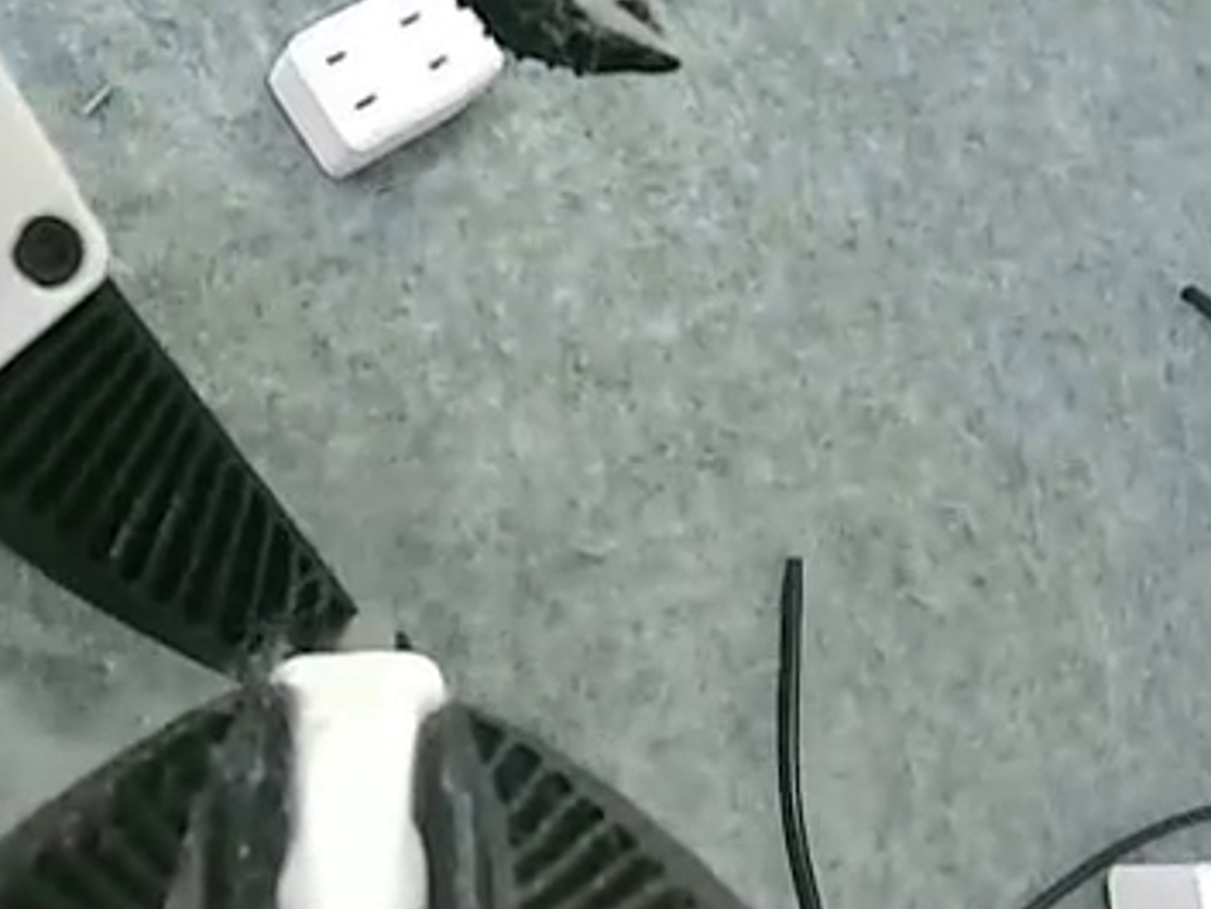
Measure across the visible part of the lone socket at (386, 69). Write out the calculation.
Actual size: about 3.2 cm
Opposite edges: (349, 8), (424, 132)
Apparent size = sqrt((424 - 349)^2 + (132 - 8)^2) = 145 px
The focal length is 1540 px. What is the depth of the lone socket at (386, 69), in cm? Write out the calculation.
Depth = focal length * actual size / apparent size = 1540 * 3.2 / 145 = 34.0 cm
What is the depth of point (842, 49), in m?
0.44
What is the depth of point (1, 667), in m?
0.31
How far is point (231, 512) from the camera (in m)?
0.14
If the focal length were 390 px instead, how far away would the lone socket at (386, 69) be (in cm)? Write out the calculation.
Depth = focal length * actual size / apparent size = 390 * 3.2 / 145 = 8.6 cm
